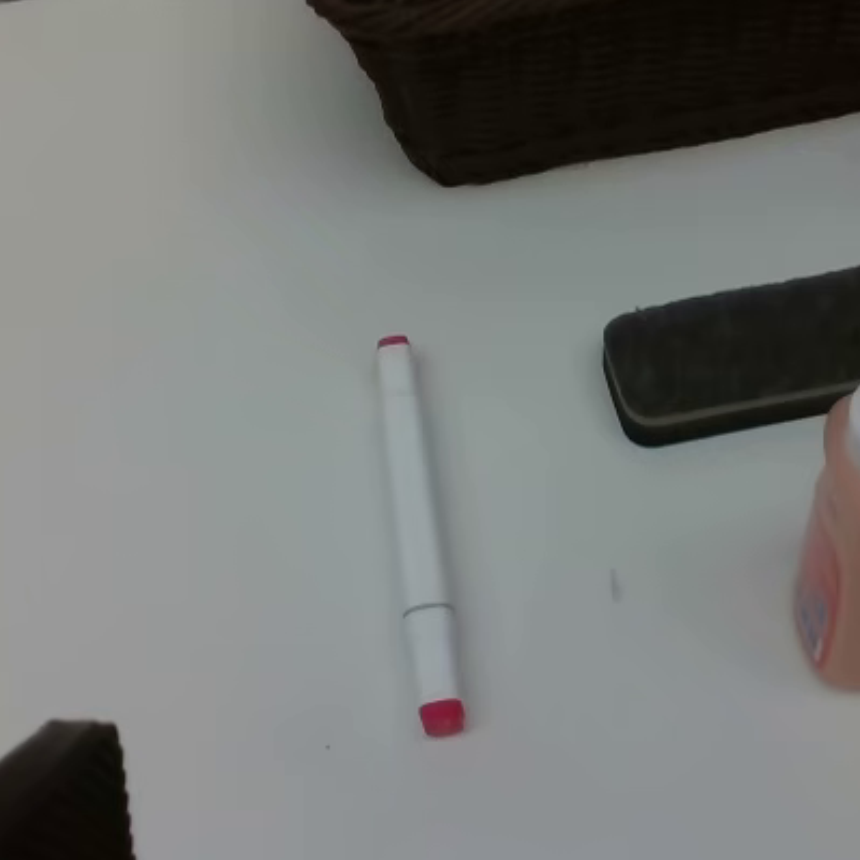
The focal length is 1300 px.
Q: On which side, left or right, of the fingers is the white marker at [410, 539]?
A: Left
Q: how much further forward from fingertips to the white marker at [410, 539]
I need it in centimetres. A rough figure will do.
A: Approximately 27 cm
